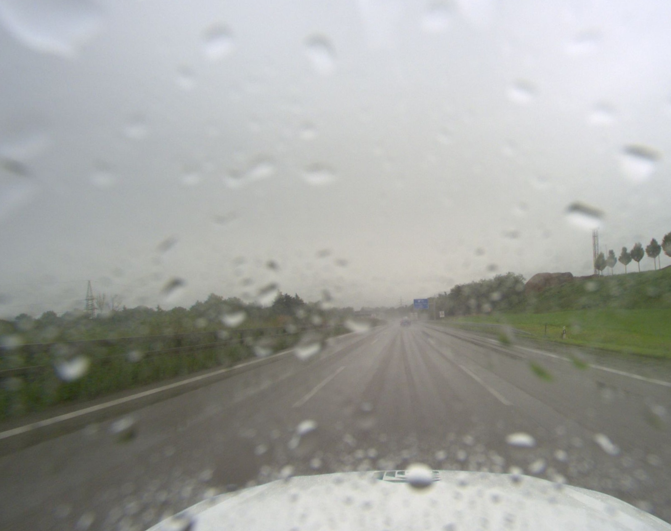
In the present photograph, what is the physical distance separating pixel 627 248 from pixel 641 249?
557cm

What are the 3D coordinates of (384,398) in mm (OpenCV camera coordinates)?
(935, 2462, 7331)

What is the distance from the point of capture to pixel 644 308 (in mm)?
41607

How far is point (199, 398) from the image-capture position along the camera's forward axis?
8529 mm

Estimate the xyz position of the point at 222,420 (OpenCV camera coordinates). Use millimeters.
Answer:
(-1707, 2384, 6444)

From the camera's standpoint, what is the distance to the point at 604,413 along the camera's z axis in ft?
18.4

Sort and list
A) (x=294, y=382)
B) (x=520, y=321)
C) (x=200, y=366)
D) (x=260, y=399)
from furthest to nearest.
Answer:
(x=520, y=321), (x=200, y=366), (x=294, y=382), (x=260, y=399)

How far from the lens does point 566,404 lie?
20.5ft

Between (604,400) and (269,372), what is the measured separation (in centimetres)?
879

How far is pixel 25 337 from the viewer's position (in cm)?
962

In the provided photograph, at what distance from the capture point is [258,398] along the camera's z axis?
8180 mm

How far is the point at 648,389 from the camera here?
23.5 feet

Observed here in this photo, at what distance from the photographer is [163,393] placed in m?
9.32

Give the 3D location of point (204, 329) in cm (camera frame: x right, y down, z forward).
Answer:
(-480, 246, 1620)

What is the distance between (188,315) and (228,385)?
6.05 metres

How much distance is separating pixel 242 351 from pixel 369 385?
9323 millimetres

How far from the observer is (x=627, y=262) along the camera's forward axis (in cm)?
6951

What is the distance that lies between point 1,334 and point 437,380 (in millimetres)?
9298

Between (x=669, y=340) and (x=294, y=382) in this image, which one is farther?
(x=669, y=340)

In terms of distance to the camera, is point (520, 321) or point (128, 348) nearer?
point (128, 348)

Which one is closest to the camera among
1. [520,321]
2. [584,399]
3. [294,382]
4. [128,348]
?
[584,399]

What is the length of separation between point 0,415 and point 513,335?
30.4m

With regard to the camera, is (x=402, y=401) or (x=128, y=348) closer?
(x=402, y=401)
